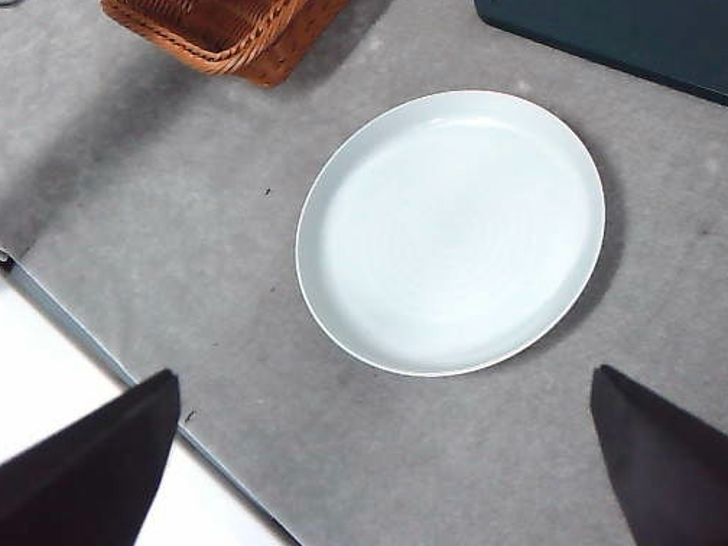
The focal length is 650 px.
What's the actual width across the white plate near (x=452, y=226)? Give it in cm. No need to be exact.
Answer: about 18 cm
